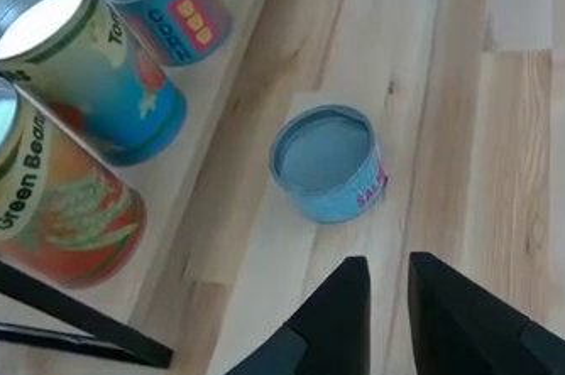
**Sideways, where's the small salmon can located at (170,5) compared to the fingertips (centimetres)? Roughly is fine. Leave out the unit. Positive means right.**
-12

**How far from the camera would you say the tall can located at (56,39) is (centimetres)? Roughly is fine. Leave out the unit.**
27

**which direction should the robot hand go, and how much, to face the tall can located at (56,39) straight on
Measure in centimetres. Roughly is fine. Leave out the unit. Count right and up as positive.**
(-15, 3)

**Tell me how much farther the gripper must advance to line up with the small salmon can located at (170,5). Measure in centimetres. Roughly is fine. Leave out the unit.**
27

